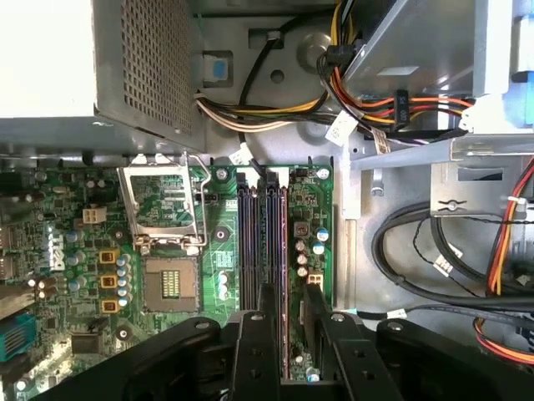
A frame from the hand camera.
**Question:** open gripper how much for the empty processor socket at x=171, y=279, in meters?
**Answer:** about 0.039 meters

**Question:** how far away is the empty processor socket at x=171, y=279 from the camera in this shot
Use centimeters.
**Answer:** about 24.1 centimeters

